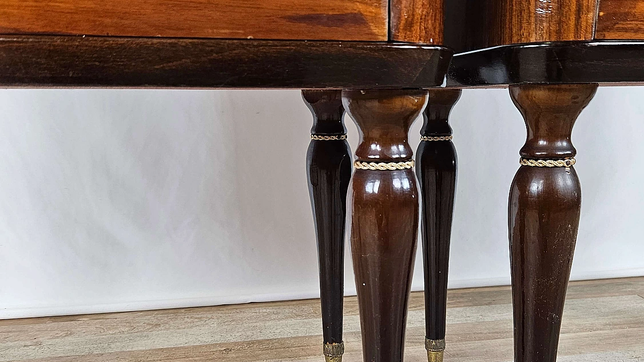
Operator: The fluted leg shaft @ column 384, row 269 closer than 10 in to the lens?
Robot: no
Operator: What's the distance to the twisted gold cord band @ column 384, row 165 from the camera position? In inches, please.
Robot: The depth of the twisted gold cord band @ column 384, row 165 is 24.3 in.
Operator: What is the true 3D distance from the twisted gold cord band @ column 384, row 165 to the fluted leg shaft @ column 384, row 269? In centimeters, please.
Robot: distance from the twisted gold cord band @ column 384, row 165 to the fluted leg shaft @ column 384, row 269 is roughly 6.7 cm
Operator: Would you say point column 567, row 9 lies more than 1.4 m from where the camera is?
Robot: no
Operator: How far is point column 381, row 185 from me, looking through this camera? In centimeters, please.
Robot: The z-distance from the camera to point column 381, row 185 is 61.6 cm.
